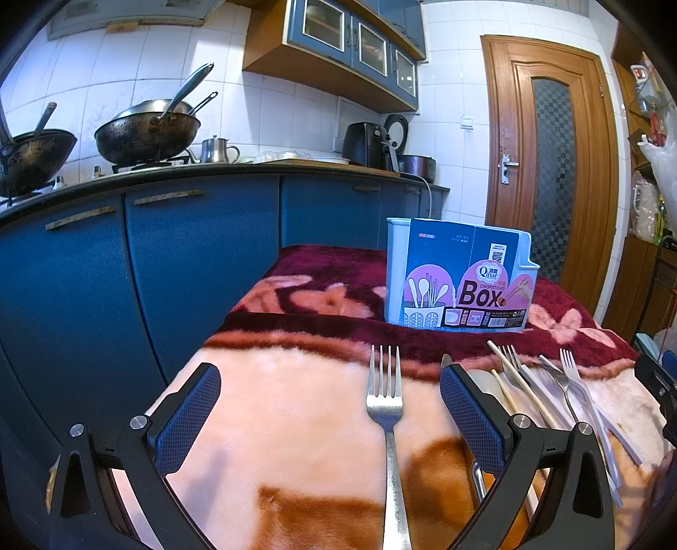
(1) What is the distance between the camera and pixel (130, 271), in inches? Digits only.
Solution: 15.5
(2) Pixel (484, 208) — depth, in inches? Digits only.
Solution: 52.1
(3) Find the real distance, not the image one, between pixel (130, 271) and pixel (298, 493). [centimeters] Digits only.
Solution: 49.3
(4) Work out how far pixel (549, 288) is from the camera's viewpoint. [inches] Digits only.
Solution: 15.0
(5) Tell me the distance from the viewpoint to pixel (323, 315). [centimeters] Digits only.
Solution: 27.9
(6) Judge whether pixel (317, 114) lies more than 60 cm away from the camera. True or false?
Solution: True
